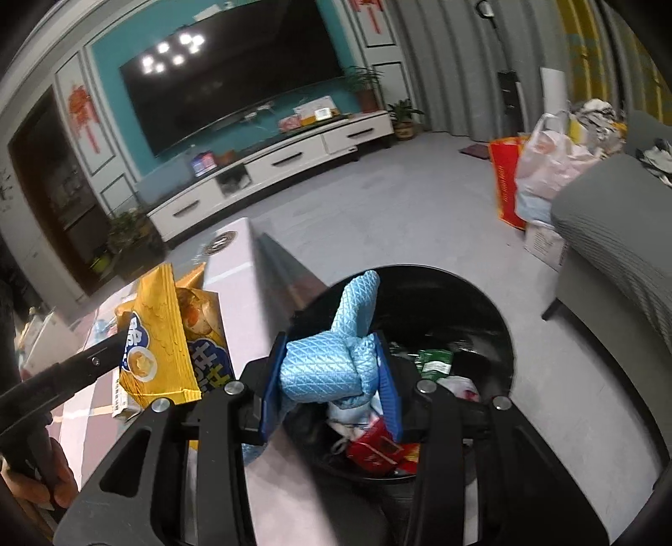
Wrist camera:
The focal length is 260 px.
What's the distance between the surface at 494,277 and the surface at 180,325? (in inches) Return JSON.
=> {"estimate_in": 34.6}
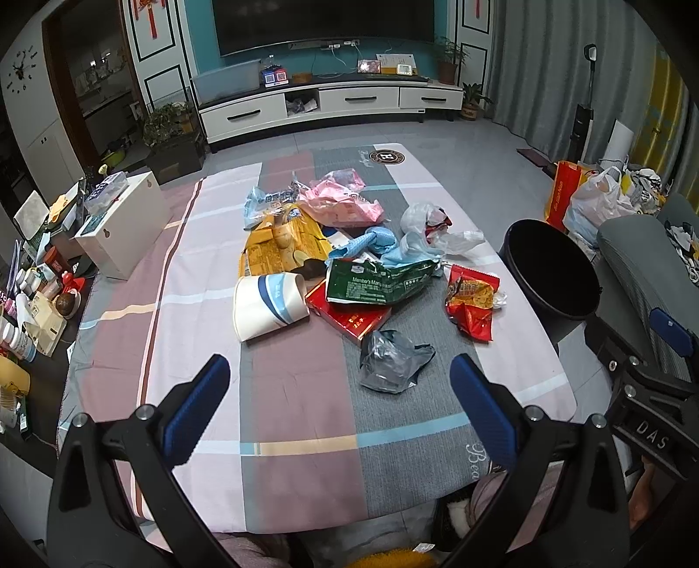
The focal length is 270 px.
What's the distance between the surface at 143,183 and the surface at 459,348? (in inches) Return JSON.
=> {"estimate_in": 23.1}
